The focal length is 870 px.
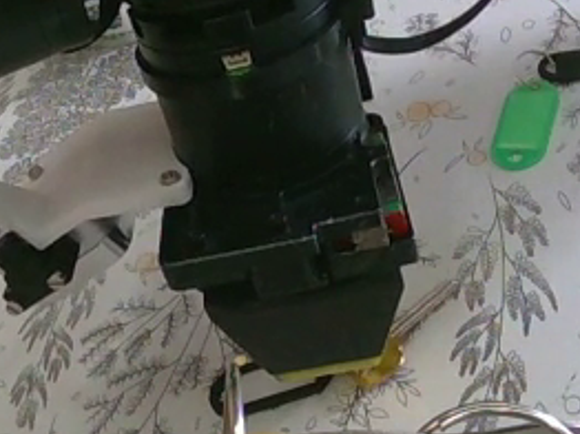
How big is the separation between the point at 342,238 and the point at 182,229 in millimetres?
43

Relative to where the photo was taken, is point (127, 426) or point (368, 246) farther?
point (127, 426)

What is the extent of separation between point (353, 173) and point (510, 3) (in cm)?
22.5

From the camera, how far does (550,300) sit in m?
0.31

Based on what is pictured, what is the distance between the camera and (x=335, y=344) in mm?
272

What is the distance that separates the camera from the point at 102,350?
36.3 centimetres

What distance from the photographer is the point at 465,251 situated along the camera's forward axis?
33.4 centimetres

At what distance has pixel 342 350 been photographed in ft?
0.91

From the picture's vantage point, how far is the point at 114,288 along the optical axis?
0.39 metres

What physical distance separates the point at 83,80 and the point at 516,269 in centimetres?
30.2

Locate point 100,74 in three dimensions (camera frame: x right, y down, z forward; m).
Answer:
(-0.115, -0.086, 0.511)

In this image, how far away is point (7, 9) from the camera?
180 mm

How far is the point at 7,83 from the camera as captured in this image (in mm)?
546

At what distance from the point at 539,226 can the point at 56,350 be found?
0.21 m

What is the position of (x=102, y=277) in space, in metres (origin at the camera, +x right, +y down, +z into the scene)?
(-0.086, 0.028, 0.394)

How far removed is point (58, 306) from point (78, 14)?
22.7 centimetres

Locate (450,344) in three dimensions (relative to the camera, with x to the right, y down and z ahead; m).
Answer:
(0.055, 0.044, 0.310)

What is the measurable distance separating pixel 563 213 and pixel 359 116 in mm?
123

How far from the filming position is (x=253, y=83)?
215 millimetres
